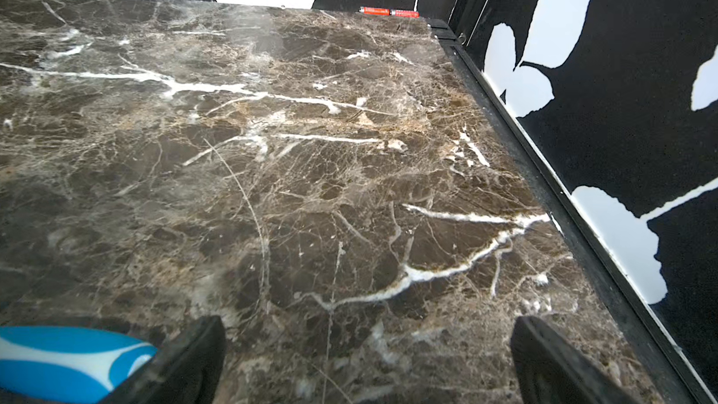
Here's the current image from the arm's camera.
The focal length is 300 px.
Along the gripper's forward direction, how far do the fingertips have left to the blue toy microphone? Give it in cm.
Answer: About 1.0 cm
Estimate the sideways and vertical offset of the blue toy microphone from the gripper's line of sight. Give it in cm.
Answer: 12.3 cm left, then 3.7 cm down
